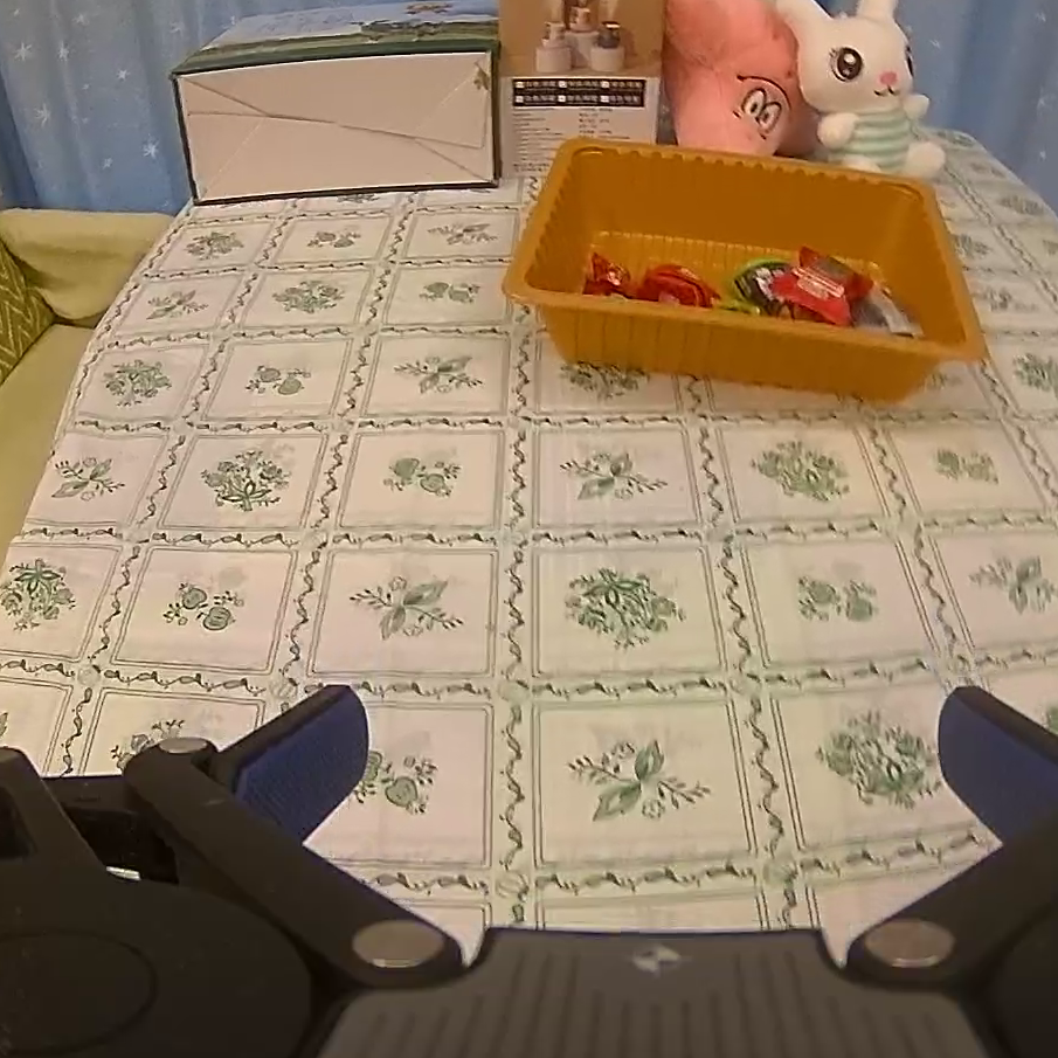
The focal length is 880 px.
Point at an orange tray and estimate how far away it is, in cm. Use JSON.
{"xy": [735, 352], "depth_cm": 48.4}
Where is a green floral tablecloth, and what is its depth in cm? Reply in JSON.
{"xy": [630, 492], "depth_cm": 44.5}
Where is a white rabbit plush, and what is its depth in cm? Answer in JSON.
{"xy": [858, 83], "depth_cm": 64.7}
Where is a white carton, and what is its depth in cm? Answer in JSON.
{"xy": [338, 118], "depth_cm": 62.3}
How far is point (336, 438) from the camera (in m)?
0.46
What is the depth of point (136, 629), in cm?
35.5
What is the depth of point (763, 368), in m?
0.50
